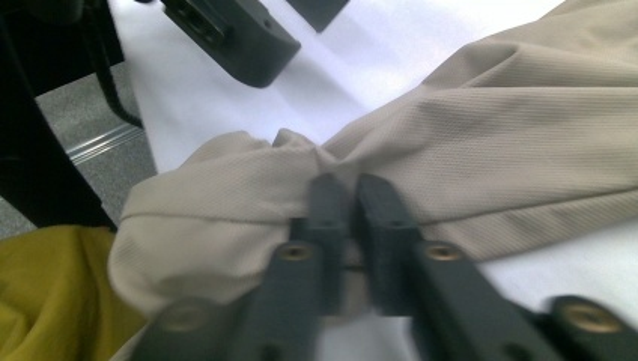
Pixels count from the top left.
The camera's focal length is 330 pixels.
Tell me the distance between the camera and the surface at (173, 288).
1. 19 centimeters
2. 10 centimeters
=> 2
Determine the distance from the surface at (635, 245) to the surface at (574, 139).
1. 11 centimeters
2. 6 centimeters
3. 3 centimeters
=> 3
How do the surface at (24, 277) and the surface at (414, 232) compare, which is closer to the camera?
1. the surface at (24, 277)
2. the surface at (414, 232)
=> 2
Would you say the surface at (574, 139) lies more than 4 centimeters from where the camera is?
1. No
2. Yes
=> 2
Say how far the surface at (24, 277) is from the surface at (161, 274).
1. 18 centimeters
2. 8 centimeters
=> 1
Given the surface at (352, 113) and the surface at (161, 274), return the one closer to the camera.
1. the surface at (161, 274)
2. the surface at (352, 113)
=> 1
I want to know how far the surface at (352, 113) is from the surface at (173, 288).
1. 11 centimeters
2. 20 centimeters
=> 1
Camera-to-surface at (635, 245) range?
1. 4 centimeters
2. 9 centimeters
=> 2
